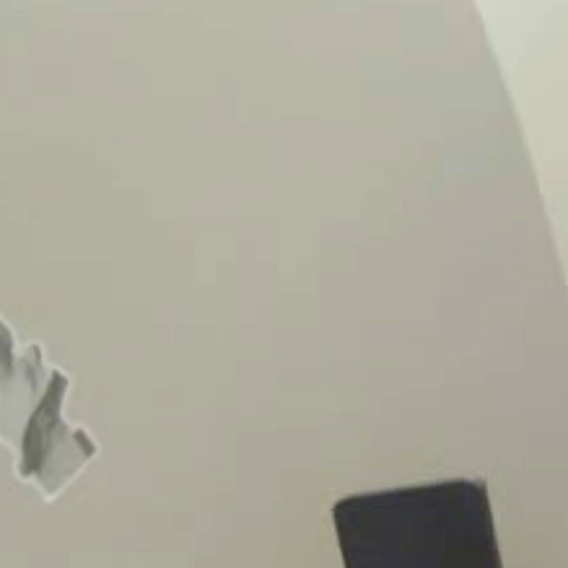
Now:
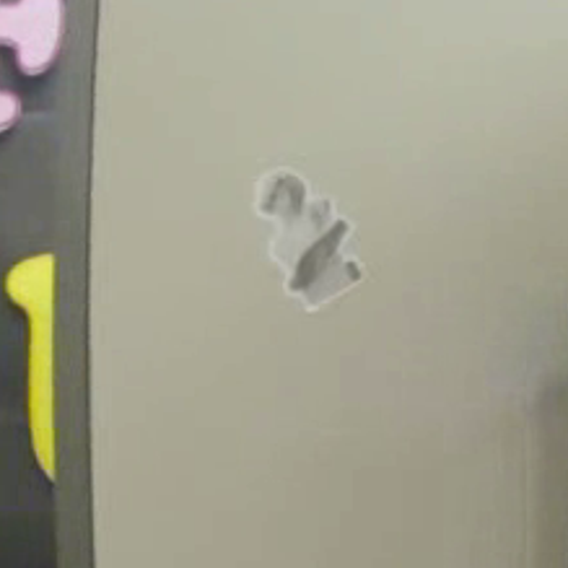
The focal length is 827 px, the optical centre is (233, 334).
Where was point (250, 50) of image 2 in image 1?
out of view
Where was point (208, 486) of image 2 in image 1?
out of view
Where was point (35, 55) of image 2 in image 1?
out of view
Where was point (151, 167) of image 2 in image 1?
out of view
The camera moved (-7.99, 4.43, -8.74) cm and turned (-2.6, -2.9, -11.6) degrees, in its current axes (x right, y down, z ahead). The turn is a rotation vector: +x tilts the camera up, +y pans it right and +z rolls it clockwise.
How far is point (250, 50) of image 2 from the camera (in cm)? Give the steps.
Same point in image 1: out of view, so can't triangulate
Depth: about 36.6 cm
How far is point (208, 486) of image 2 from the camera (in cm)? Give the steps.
Same point in image 1: out of view, so can't triangulate
Depth: about 35.7 cm
